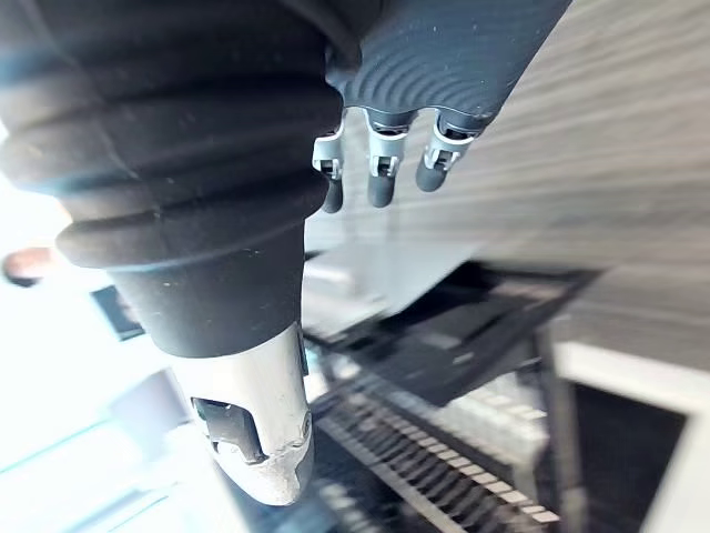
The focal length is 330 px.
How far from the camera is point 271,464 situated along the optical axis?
0.274 ft

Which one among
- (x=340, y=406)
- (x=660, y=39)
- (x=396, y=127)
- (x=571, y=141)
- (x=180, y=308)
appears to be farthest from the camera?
(x=340, y=406)

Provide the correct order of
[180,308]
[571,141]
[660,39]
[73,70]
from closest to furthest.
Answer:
[73,70]
[180,308]
[660,39]
[571,141]

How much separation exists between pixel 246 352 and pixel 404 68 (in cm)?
7.1

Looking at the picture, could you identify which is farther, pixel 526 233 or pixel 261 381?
pixel 526 233

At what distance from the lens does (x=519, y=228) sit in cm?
66.0

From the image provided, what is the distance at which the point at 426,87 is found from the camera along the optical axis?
0.276ft

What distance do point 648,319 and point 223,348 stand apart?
2.398 ft

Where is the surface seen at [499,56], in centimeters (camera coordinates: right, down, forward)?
(3.4, -5.0, 7.5)

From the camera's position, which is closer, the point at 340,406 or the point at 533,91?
the point at 533,91

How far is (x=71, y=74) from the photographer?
0.037 m

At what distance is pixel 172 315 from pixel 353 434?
59.7 centimetres

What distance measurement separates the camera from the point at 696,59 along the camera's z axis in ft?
1.320

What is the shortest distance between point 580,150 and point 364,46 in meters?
0.621

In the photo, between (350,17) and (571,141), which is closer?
(350,17)

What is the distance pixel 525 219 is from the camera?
645 mm

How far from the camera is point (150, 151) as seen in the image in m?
0.045

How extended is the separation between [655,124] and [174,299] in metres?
0.645

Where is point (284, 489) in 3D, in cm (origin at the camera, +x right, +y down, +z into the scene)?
(-1.7, 5.6, 8.9)

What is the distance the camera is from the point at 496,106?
0.105 m

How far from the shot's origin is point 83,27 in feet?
0.111

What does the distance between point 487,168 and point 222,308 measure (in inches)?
27.46

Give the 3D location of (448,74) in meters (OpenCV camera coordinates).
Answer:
(0.024, -0.049, 0.080)
